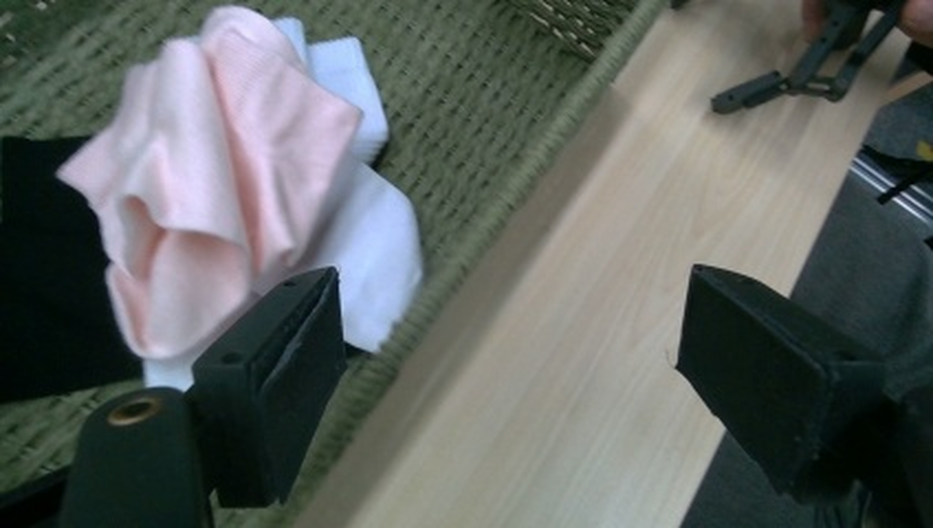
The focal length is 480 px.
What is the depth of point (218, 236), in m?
0.17
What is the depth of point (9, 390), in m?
0.20
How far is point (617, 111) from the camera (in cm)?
30.7
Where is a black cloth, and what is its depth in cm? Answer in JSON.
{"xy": [42, 273], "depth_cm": 19.7}
